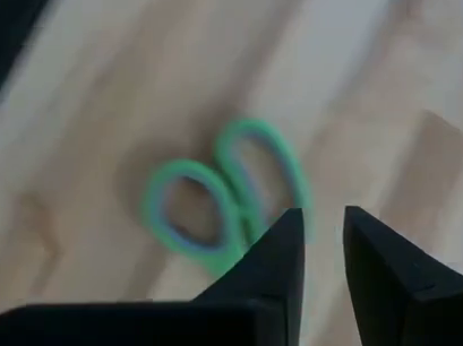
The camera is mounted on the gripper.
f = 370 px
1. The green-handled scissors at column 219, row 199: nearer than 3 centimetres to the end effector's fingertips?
no
